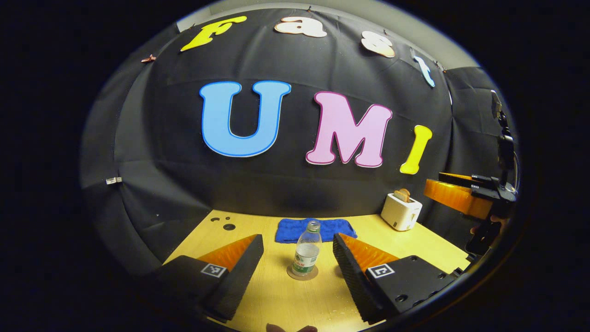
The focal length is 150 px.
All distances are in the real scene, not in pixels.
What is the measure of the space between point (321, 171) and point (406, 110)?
1.742ft

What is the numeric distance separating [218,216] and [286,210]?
0.32m

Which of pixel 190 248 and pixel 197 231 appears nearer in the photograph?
pixel 190 248

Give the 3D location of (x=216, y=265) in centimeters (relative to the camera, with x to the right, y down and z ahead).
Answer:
(-5.6, 7.4, 6.8)

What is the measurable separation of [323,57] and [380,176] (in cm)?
63.5

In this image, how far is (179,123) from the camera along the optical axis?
42.9cm

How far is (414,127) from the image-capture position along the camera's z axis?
1.760ft

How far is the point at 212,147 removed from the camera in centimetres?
47.4

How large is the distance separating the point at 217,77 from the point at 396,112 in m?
0.74

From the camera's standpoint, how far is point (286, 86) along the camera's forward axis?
0.43 m

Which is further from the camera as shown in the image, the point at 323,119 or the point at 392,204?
the point at 392,204

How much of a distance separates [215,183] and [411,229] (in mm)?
990

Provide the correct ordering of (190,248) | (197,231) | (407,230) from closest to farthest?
(190,248) → (197,231) → (407,230)

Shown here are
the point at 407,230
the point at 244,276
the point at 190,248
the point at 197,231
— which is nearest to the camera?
the point at 244,276

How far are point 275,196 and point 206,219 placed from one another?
349 mm

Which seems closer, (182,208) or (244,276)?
(244,276)

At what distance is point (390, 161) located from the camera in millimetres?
597

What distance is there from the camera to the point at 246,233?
1.683 feet

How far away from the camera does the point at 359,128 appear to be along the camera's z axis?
20.39 inches

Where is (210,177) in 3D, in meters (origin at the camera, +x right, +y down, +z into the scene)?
(-0.361, 0.040, 0.535)

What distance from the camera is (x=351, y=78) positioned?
447 millimetres

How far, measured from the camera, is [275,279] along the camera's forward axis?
297mm

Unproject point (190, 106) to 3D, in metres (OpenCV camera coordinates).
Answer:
(-0.415, -0.273, 0.410)
